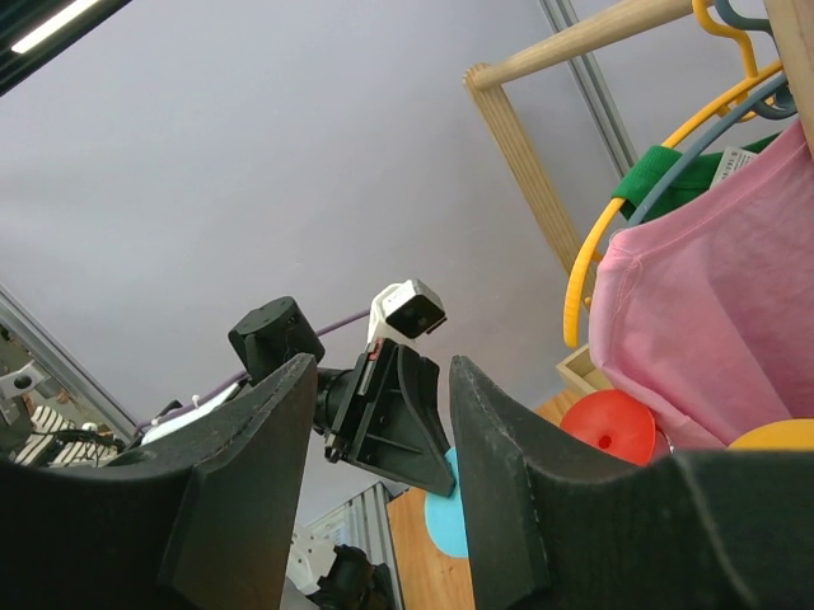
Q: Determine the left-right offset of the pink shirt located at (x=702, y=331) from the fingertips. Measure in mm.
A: About 210 mm right, I think.
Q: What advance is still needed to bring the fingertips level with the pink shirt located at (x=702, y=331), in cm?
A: Looks like 12.0 cm.
